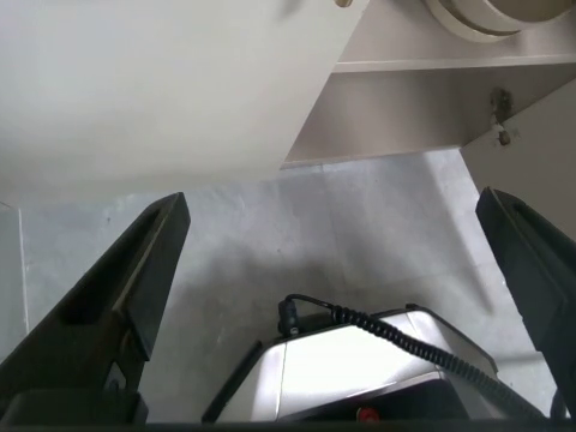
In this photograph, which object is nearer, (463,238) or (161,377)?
(161,377)

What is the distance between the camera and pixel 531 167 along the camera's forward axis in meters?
0.635

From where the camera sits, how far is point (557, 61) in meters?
0.476

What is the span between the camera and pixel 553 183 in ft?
1.987

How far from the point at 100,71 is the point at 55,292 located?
0.509 meters

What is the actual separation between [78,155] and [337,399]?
1.370 ft

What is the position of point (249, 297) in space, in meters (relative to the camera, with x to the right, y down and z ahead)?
(-0.071, 0.151, 0.734)

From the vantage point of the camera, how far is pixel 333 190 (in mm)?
820

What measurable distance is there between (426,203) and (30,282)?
2.529 ft

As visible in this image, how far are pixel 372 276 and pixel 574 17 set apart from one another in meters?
0.527

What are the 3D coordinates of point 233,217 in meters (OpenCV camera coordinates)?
(-0.103, 0.004, 0.757)

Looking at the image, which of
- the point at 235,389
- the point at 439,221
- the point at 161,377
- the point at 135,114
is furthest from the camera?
the point at 439,221

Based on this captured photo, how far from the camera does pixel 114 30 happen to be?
0.245m

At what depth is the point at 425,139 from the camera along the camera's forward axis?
29.29 inches

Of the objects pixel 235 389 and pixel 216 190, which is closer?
pixel 235 389

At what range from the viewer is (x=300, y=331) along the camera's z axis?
514mm

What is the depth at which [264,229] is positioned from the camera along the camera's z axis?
767mm
